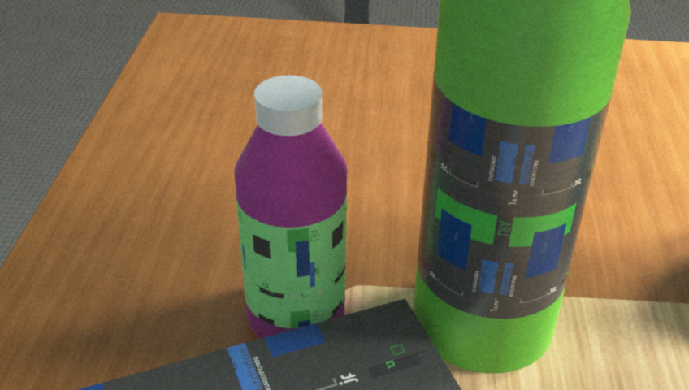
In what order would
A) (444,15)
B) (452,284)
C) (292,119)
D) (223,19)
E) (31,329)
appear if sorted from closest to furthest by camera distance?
(444,15) → (292,119) → (452,284) → (31,329) → (223,19)

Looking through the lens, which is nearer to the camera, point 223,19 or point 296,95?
point 296,95

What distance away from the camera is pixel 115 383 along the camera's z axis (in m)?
0.391

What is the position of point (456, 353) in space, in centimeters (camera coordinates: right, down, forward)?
(5.6, 8.0, 42.5)

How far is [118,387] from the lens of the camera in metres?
0.389

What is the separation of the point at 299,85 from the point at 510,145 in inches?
3.92

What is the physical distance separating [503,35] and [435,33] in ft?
1.340

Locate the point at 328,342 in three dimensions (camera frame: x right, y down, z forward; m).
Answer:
(-0.008, 0.072, 0.412)

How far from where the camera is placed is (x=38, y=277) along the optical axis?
0.479 m

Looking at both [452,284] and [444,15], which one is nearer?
[444,15]

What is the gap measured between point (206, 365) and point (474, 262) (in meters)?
0.135

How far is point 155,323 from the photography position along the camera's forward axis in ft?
1.485

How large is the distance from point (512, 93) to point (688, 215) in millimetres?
257

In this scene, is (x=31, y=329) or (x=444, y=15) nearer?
(x=444, y=15)

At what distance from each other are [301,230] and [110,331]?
132 millimetres

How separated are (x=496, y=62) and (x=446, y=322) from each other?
14.9 centimetres

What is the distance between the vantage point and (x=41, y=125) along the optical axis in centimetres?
190.2

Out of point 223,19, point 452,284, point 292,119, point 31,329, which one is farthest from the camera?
point 223,19

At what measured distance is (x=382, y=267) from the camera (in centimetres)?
48.9

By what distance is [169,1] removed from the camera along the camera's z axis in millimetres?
2406

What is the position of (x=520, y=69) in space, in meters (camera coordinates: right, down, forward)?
(0.067, -0.048, 0.320)

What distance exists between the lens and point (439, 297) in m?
0.413

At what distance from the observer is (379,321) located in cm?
42.3
